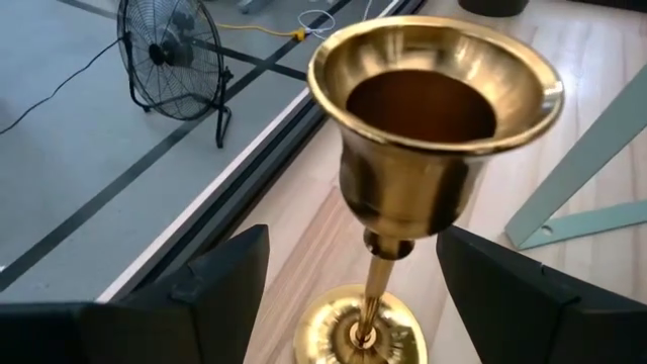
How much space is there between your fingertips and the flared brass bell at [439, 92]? That's about 0.064 m.
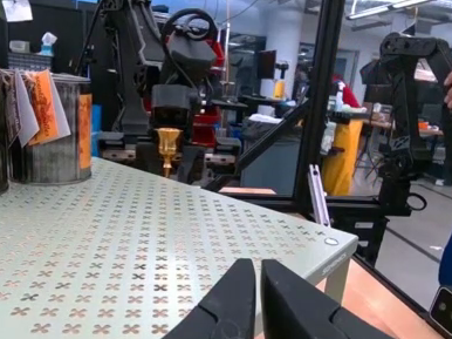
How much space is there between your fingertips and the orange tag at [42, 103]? That's about 0.259 m.
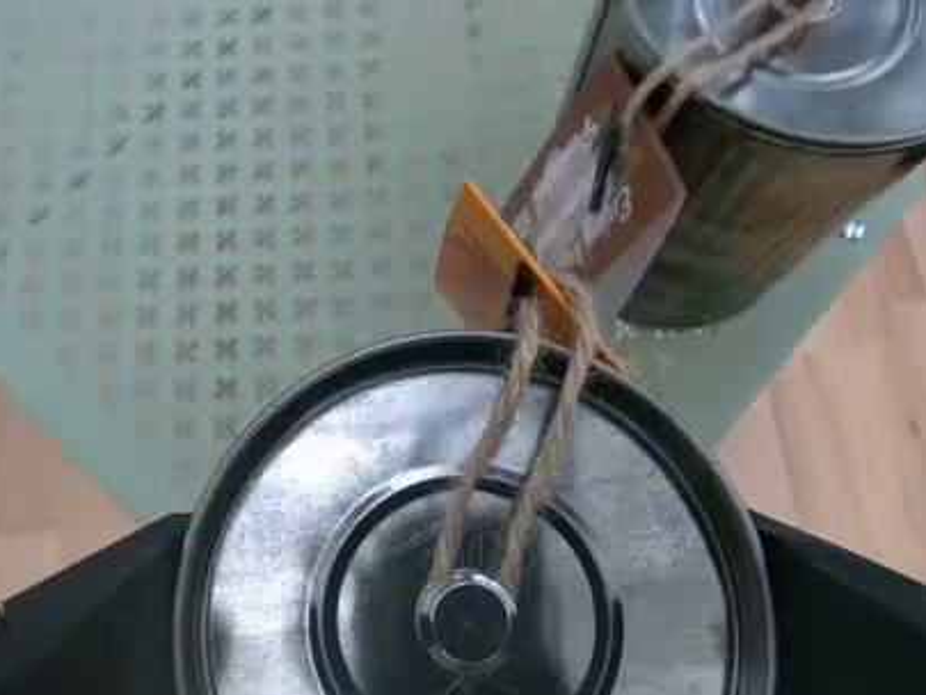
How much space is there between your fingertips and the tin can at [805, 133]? That's about 0.094 m.
